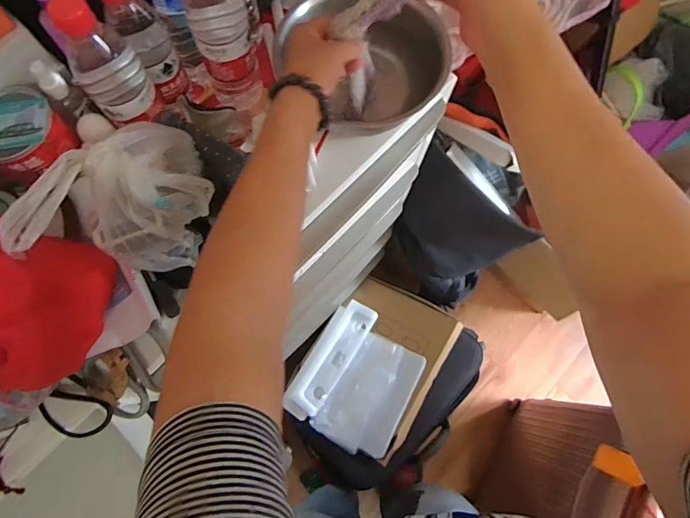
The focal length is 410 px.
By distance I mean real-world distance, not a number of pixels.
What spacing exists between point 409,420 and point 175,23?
38.11 inches

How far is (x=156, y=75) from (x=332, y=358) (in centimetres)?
83.4

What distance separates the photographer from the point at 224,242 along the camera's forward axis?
30.4 centimetres

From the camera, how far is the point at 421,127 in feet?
1.95

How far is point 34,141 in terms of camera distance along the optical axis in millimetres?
365

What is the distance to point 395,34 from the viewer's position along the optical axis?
20.66 inches

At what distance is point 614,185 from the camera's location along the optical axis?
0.961 feet

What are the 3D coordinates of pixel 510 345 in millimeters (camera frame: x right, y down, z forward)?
(561, 295, 1433)

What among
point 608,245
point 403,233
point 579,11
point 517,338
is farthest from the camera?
point 517,338

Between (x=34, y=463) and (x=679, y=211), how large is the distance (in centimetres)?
63.8

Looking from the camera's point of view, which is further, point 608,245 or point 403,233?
point 403,233

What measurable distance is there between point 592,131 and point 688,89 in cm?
118.1

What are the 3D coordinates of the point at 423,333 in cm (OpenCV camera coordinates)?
(20.5, 19.7, 109.1)

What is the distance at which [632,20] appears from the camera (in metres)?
1.14

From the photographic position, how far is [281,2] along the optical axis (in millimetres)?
575

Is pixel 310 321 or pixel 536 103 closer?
pixel 536 103

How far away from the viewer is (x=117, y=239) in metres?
0.34

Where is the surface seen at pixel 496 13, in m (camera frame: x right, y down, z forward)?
(0.109, -0.178, 0.303)

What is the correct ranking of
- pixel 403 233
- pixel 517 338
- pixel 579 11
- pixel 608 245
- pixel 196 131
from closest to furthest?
pixel 608 245 < pixel 196 131 < pixel 579 11 < pixel 403 233 < pixel 517 338

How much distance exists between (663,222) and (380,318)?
2.951 feet

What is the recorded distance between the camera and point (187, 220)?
380 millimetres

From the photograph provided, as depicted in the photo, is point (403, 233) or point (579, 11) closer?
point (579, 11)

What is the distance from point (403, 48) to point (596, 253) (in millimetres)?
364
